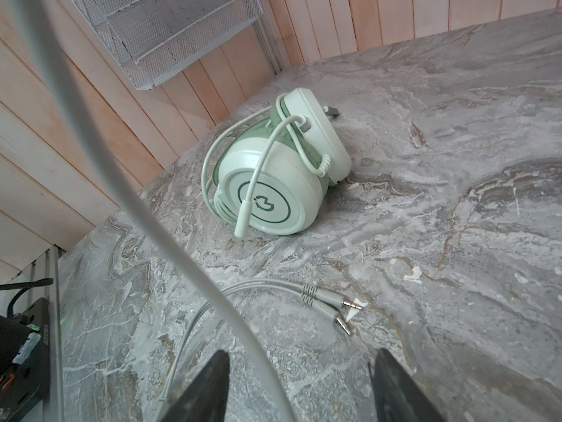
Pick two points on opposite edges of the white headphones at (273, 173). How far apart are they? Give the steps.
Physical size ≈ 15.3 cm
Opposite edges: (212, 212), (336, 134)
Size in pixels = √((336 − 212)² + (212 − 134)²) = 146 px
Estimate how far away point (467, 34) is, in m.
0.399
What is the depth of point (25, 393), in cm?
26.0
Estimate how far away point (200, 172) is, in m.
0.482
